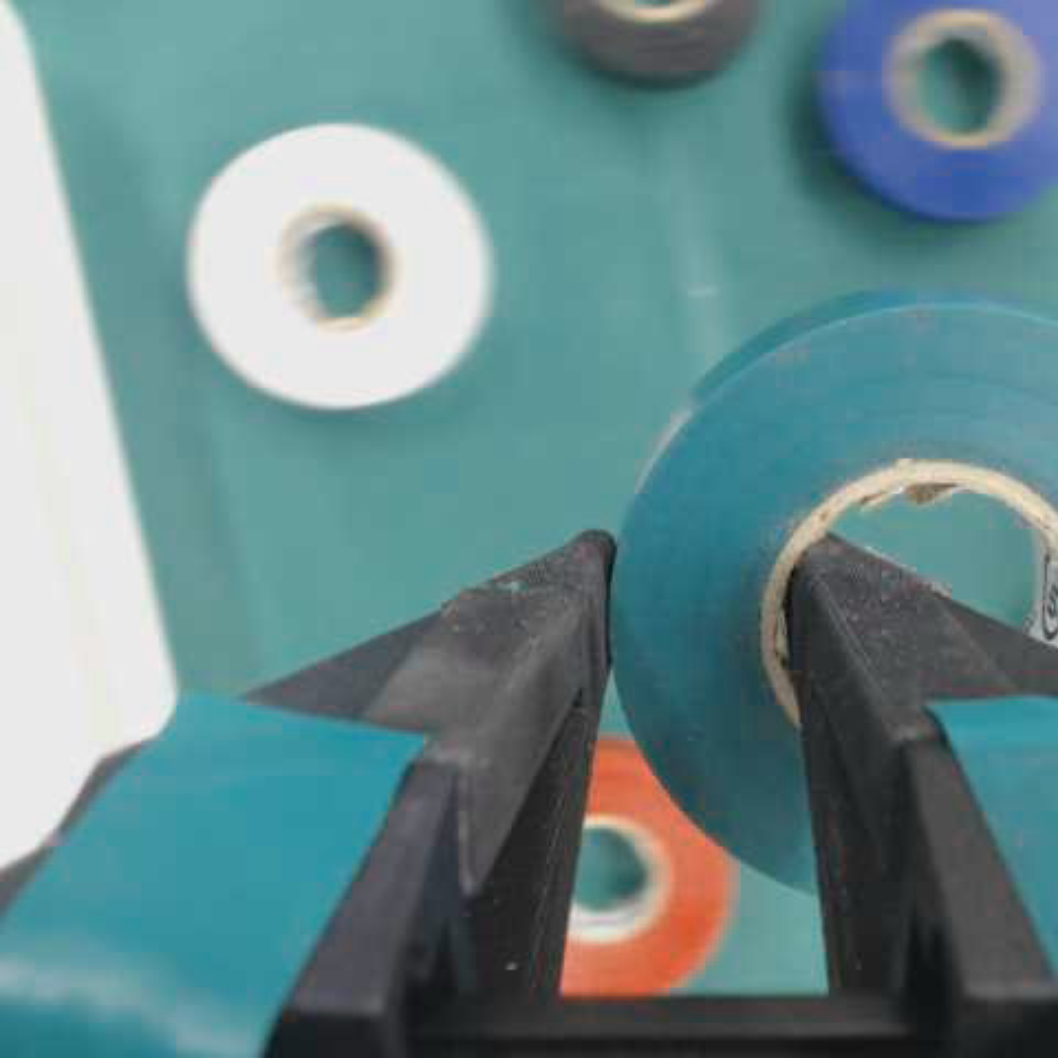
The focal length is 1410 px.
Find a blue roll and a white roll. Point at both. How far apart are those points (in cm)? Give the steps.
Blue roll: at (942, 175), depth ≈ 39.3 cm
White roll: at (316, 177), depth ≈ 39.1 cm
Offset across the image ≈ 17.4 cm
Depth offset = 39.3 − 39.1 = 0.2 cm
Distance = √(offset across the image² + depth offset²) = √(17.4² + 0.2²) = 17.4 cm
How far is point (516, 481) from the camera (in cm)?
41.4
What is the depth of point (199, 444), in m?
0.413
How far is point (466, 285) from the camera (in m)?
0.394
